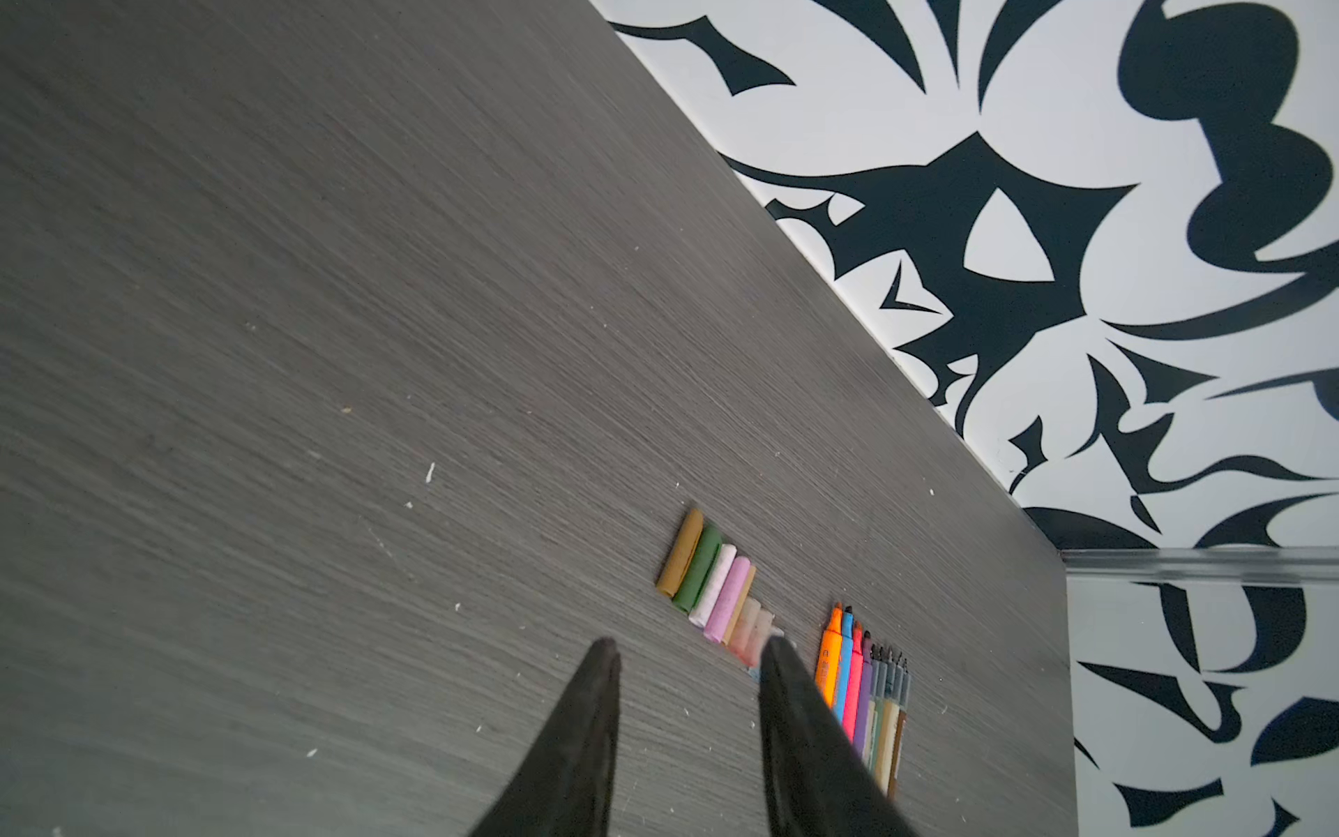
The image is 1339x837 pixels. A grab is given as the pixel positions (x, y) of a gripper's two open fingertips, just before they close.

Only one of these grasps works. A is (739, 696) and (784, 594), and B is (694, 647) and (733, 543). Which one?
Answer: B

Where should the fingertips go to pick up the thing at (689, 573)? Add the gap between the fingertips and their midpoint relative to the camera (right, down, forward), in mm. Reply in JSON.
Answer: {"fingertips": [[689, 648], [739, 543]], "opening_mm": 81, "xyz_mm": [22, 131, 341]}

